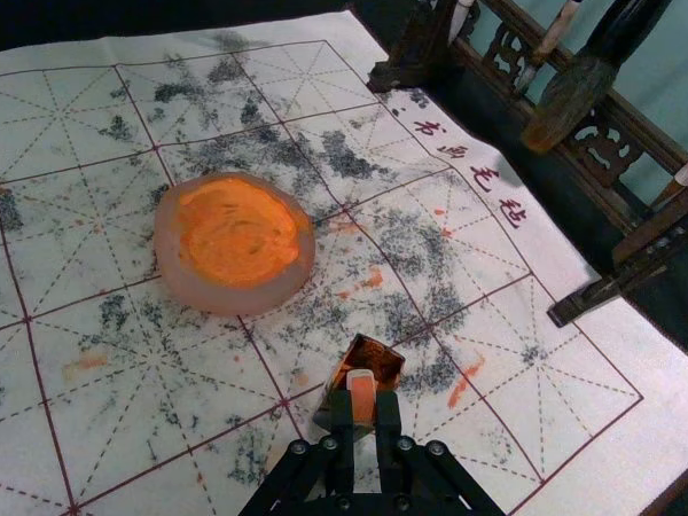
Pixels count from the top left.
Q1. Measure how far the orange-ended block at (360, 388) and point (626, 32) are from each other.
A1. 0.232 m

Q2. Work out how far the orange-ended block at (360, 388) is from the camera's viewpoint.
A2. 0.159 m

Q3. Point (80, 343) is how far from the camera?
A3. 0.228 m

Q4. Compute the depth of point (529, 359) in camera coordinates.
A4. 0.275 m

Q5. In three-dimensional space, how far apart are point (607, 92) and point (529, 359)?
A5. 0.166 m

Q6. Check: point (661, 14) nearer than 0.38 m to camera? (Y/N)
A6. Y

